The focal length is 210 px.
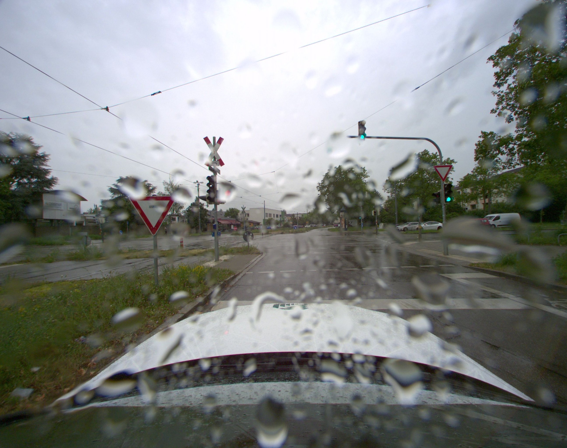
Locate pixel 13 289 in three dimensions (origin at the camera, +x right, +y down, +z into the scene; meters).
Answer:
(-6.97, 1.67, 5.39)

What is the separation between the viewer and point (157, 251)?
12945 millimetres

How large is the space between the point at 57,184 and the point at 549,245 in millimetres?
63068

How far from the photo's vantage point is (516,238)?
11.4 metres

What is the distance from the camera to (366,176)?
5174 centimetres

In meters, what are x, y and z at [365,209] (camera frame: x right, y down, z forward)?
(18.77, -3.13, 50.74)

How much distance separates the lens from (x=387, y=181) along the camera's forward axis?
136 ft

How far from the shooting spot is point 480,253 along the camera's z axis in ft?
29.2

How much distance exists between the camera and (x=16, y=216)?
35.3 m

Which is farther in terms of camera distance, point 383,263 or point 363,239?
point 363,239

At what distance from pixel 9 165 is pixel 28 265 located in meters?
41.7

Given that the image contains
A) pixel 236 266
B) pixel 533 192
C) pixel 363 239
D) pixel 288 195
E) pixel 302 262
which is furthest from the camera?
pixel 533 192

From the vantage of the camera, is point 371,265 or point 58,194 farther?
point 58,194

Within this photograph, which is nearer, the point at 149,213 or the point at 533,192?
the point at 149,213

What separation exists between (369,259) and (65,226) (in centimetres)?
5530

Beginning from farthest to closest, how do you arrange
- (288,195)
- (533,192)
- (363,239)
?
(533,192) > (288,195) > (363,239)

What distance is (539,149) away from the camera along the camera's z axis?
1130cm

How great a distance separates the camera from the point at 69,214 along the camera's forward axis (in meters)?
44.4

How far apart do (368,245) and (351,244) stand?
1161mm

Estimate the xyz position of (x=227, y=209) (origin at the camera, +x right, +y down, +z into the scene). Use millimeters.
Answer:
(-19756, -4260, 69569)

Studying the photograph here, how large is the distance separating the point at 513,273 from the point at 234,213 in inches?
2620

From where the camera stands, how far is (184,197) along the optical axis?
50011mm

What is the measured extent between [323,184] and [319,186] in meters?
2.61
